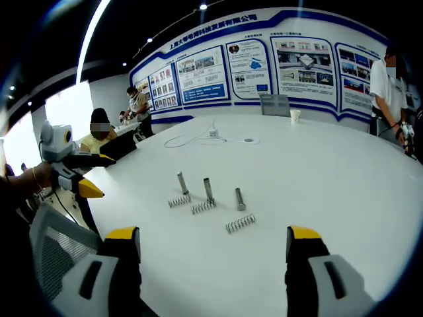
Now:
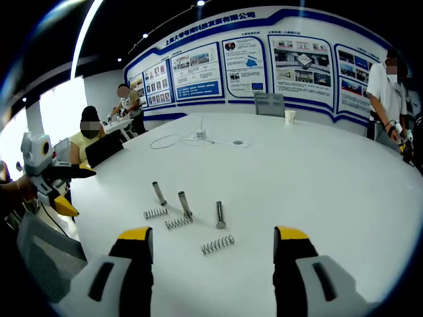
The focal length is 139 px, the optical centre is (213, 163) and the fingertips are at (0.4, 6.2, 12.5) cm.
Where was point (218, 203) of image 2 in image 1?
[236, 189]
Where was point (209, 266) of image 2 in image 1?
[232, 244]
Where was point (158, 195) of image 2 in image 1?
[181, 185]
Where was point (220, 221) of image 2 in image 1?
[241, 203]
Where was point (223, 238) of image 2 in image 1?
[245, 217]
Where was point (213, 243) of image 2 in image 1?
[237, 222]
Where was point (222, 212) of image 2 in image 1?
[241, 196]
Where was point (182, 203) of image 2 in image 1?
[206, 190]
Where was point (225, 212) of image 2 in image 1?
[244, 197]
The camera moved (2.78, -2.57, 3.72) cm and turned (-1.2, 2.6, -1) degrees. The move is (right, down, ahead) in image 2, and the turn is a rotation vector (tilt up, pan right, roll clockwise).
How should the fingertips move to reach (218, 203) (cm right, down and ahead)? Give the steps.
In image 1: (236, 189)
Lens distortion: small
Without the rotation = (236, 189) rotated by (1.2, -2.6, 1) degrees = (229, 186)
Shift in y = 186 − 203 = -17 px
Pixels from centre = 186 − 163 = 23 px
Depth = (focal length × move down − pixels from centre × move ahead) ÷ shift = (139 × (-2.57) − 23 × 3.72) ÷ (-17) = (-357.23 − 85.56) ÷ (-17) = -442.79 ÷ (-17) = 26.0 cm
Right of the camera ≈ 0.8 cm
Down from the camera ≈ 7.6 cm
From the fingertips = (right, down, depth) − fingertips = (0.8, 7.6, 26.0) − (0.4, 6.2, 12.5) = (0.4, 1.4, 13.5) cm
Between the fingers? no
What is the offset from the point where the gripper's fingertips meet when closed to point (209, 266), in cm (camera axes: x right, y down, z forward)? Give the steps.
In image 1: (232, 244)
Lens distortion: too large to triangulate
Estimated depth ≈ 16.2 cm
Right of the camera ≈ -0.6 cm
Down from the camera ≈ 15.0 cm
From the fingertips = (right, down, depth) − fingertips = (-0.6, 15.0, 16.2) − (0.4, 6.2, 12.5) = (-1.0, 8.8, 3.7) cm
Between the fingers? no
